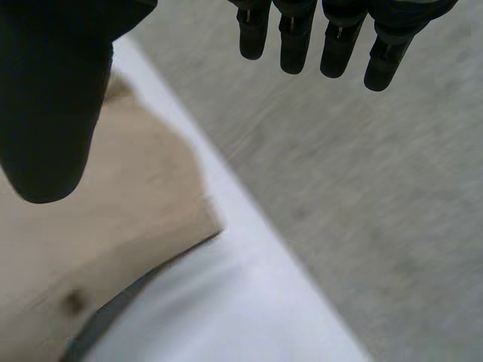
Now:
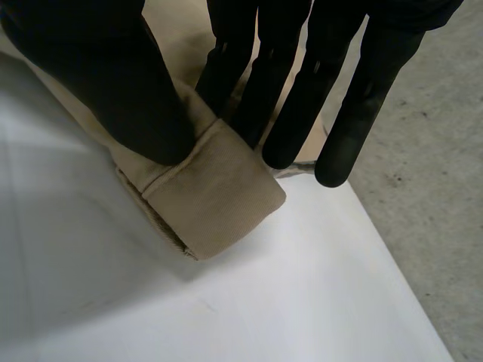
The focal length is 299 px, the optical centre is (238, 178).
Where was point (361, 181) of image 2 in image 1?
[271, 218]
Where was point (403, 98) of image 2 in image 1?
[291, 142]
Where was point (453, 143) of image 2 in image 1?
[335, 179]
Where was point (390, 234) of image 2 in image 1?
[302, 263]
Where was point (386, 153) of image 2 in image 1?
[286, 192]
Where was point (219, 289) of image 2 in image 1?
out of view
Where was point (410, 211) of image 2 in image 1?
[314, 241]
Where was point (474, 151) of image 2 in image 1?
[351, 184]
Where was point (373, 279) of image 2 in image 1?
[273, 324]
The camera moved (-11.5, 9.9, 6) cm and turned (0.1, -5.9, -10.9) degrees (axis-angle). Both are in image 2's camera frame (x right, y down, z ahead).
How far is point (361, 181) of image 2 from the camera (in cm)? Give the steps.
Match in image 1: (271, 218)
Lens distortion: small
With the camera's turn undone = (271, 218) rotated by (-0.1, 5.9, 10.9) degrees = (294, 228)
Shift in x = 294 - 361 = -67 px
Pixels from centre = 294 - 238 = 56 px
Depth = (focal length · move right - pixels from centre · move ahead) / shift = (299 · (-11.5) - 56 · 6) / (-67) = (-3438.5 - 336) / (-67) = -3774.5 / (-67) = 56.3 cm
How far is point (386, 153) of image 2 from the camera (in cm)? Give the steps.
Match in image 1: (286, 192)
Lens distortion: small
With the camera's turn undone = (286, 192) rotated by (-0.1, 5.9, 10.9) degrees = (314, 205)
Shift in x = 314 - 386 = -72 px
Pixels from centre = 314 - 238 = 76 px
Depth = (focal length · move right - pixels from centre · move ahead) / shift = (299 · (-11.5) - 76 · 6) / (-72) = (-3438.5 - 456) / (-72) = -3894.5 / (-72) = 54.1 cm
